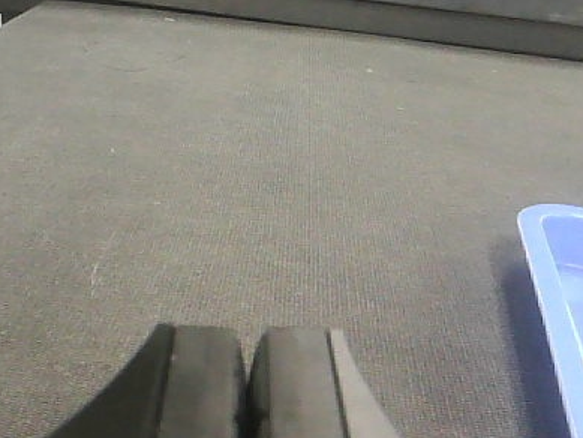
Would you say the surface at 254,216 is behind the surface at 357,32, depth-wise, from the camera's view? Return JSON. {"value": false}
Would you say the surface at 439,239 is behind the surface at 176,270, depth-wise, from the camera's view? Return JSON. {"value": true}
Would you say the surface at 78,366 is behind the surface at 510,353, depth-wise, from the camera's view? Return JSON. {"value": false}
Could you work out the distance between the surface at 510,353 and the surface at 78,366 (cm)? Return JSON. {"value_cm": 21.0}
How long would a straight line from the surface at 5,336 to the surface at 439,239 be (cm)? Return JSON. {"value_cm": 27.7}
